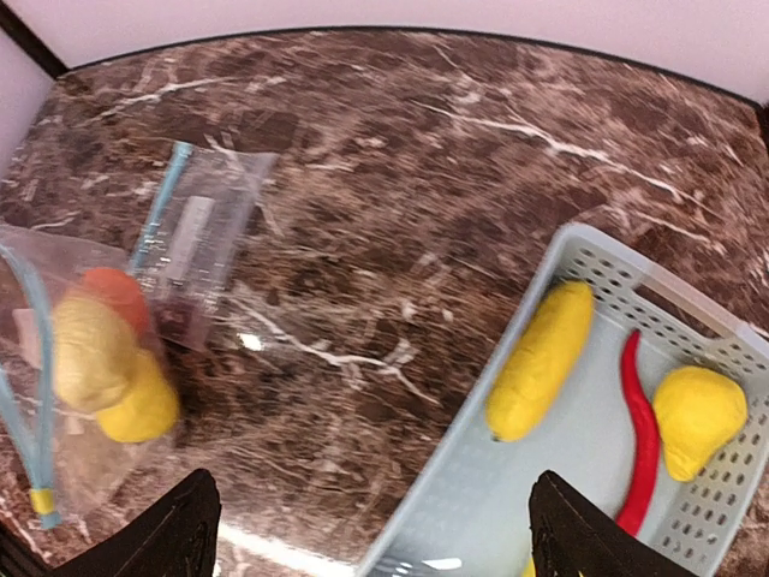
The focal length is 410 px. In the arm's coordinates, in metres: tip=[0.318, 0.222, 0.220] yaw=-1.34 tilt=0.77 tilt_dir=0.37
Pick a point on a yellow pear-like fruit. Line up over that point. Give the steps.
Yellow pear-like fruit: pixel (696, 415)
Going straight down, the gripper lands at: (415, 444)
Offset right in the image ≈ 0.196 m
Offset up in the image ≈ 0.003 m
Image right, in the arm's axes = (cos(yaw), sin(yaw)) = (cos(-1.34), sin(-1.34)) = (0.229, -0.973)
Image up, in the arm's axes = (-sin(yaw), cos(yaw)) = (0.973, 0.229)
Move = offset right * image right + offset up * image up = 0.196 * (0.229, -0.973) + 0.003 * (0.973, 0.229) = (0.048, -0.190) m
Target = tip + move = (0.318, 0.222) + (0.048, -0.190) = (0.366, 0.032) m
Distance to move = sqrt(0.048^2 + (-0.190)^2) = 0.196 m
Already lined up (within 0.02 m)? 0.196 >= 0.02, so no
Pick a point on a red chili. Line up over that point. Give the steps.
Red chili: pixel (639, 433)
Going straight down, the gripper lands at: (415, 444)
Offset right in the image ≈ 0.171 m
Offset up in the image ≈ -0.005 m (measured in the arm's xy plane; from this camera angle, the point appears above the landing spot)
Image right, in the arm's axes = (cos(yaw), sin(yaw)) = (cos(-1.34), sin(-1.34)) = (0.229, -0.973)
Image up, in the arm's axes = (-sin(yaw), cos(yaw)) = (0.973, 0.229)
Move = offset right * image right + offset up * image up = 0.171 * (0.229, -0.973) + (-0.005) * (0.973, 0.229) = (0.034, -0.168) m
Target = tip + move = (0.318, 0.222) + (0.034, -0.168) = (0.352, 0.054) m
Distance to move = sqrt(0.034^2 + (-0.168)^2) = 0.171 m
Already lined up (within 0.02 m)? 0.171 >= 0.02, so no
